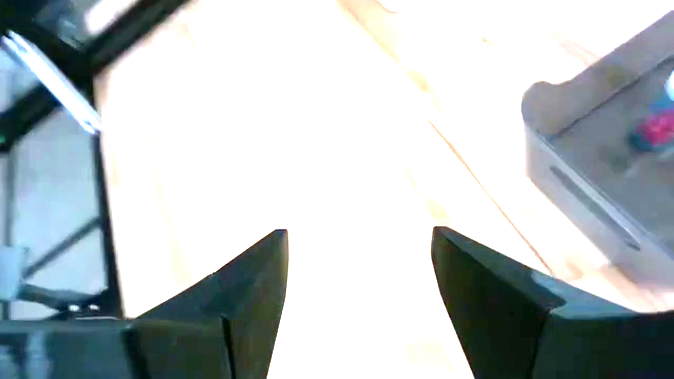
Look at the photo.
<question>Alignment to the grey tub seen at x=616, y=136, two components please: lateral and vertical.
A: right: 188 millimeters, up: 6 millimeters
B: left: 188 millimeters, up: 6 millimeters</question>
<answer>A: right: 188 millimeters, up: 6 millimeters</answer>
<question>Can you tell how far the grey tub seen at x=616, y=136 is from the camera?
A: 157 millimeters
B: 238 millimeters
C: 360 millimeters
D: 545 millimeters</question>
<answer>B: 238 millimeters</answer>
